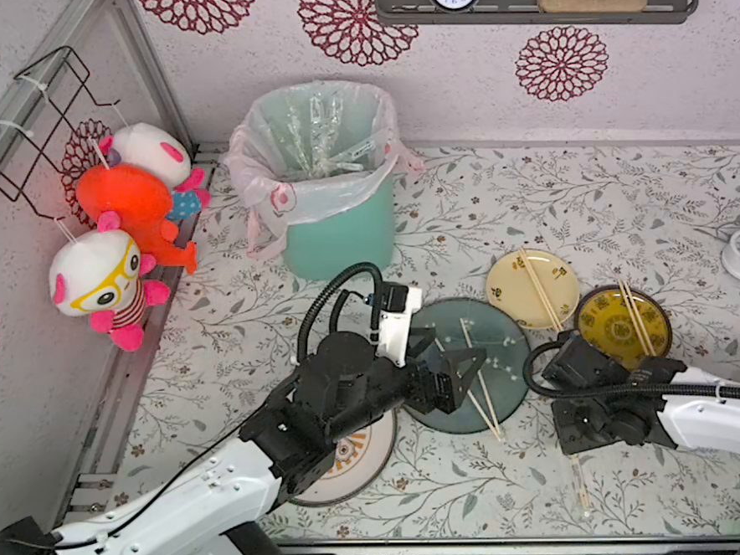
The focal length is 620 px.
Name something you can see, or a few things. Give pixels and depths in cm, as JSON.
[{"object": "red plush toy", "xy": [123, 197], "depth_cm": 90.1}, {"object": "white plush with yellow glasses", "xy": [100, 273], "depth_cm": 81.7}, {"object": "pink white plush toy", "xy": [136, 143], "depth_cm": 95.6}]
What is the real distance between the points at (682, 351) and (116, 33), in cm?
104.7
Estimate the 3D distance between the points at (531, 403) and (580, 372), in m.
0.246
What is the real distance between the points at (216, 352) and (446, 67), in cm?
62.4
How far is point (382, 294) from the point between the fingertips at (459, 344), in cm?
14.8
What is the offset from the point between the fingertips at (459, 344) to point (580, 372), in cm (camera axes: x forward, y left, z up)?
-10.6, -13.2, -0.6
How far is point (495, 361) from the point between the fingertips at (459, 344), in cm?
17.5
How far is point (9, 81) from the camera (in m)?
0.786
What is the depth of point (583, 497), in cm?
82.2
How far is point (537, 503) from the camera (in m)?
0.823
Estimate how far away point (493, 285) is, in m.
1.020
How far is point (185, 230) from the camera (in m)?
1.126
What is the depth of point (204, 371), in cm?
93.6
